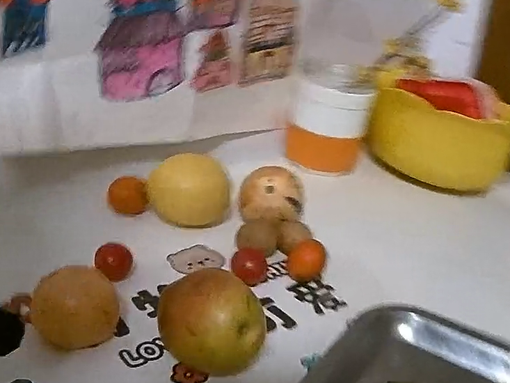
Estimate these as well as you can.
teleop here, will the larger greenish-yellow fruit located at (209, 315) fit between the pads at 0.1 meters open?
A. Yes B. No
A
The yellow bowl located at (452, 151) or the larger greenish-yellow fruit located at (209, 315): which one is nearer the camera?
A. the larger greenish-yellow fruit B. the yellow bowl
A
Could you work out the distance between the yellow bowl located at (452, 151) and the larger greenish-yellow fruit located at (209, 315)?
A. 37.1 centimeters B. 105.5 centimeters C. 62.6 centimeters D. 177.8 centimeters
A
